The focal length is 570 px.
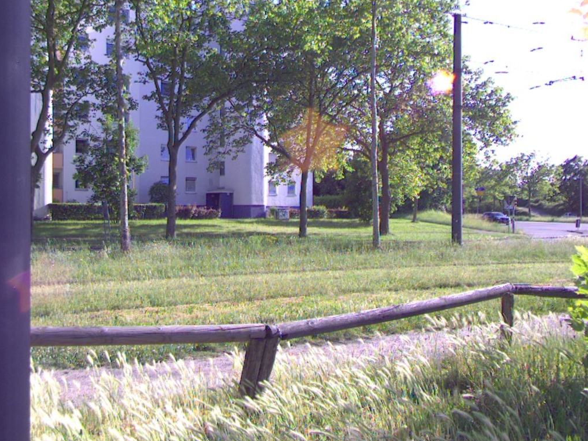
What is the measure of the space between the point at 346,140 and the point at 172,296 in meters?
33.6

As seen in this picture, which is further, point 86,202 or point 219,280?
point 86,202

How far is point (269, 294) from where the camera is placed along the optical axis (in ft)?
29.0

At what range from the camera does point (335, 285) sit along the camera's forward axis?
33.1 ft

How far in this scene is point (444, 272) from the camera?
470 inches

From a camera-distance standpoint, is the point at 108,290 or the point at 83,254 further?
the point at 83,254

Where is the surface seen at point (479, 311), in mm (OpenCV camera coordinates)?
(2470, 1178, 8287)

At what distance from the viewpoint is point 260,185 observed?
52.6 meters

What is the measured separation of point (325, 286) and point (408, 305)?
201cm

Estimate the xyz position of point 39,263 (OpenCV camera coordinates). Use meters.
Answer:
(-5.00, 0.83, 10.69)

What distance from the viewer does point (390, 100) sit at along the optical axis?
111ft

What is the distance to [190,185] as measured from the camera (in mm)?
52386

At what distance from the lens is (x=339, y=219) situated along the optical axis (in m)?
48.2

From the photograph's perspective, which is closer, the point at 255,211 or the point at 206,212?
the point at 206,212

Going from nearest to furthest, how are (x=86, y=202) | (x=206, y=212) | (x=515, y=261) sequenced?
(x=515, y=261) → (x=86, y=202) → (x=206, y=212)

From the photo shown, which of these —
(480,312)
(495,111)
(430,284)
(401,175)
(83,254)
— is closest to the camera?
(480,312)

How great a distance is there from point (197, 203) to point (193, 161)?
16.6ft

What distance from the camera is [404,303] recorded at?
8230 mm

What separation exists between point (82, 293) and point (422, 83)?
76.4 ft

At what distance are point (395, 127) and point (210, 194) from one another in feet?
72.8

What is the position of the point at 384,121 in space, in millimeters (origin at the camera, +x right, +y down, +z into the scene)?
(5448, -5843, 36289)

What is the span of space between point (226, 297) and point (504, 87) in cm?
2943

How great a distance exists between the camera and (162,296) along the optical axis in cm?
819
